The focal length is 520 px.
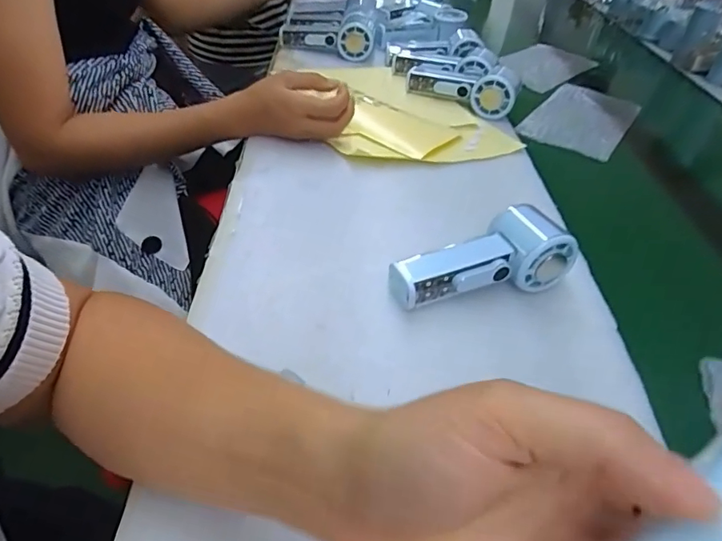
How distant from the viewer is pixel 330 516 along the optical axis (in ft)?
0.573

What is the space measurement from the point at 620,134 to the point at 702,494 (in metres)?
0.712

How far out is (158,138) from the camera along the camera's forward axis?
60.1cm

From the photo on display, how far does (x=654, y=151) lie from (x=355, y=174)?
96.2 cm

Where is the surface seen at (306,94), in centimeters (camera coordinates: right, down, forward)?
(-6.2, -20.1, 58.6)

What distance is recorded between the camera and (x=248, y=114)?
584 mm

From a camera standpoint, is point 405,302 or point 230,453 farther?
point 405,302

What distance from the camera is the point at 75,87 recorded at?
60.2 centimetres

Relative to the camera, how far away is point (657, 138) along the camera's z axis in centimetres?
121.5

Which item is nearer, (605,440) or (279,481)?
(605,440)

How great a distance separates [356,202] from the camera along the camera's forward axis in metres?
0.528

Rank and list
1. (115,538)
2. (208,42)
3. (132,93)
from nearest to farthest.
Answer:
(115,538)
(132,93)
(208,42)

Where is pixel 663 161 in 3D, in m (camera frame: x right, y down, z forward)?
(0.672, -0.244, 1.201)

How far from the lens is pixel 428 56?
33.37 inches

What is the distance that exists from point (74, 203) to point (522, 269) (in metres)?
0.540

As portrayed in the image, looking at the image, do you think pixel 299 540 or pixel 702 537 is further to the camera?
pixel 299 540

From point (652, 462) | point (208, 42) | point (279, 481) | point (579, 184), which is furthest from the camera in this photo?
point (208, 42)

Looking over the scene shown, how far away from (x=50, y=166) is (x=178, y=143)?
0.147 meters

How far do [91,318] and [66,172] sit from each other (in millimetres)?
389

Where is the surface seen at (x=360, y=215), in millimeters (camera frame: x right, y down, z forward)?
(-1, -55, 516)

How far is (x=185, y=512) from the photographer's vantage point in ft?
0.879

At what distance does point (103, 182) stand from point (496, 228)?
470 millimetres

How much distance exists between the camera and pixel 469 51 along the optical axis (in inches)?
32.93
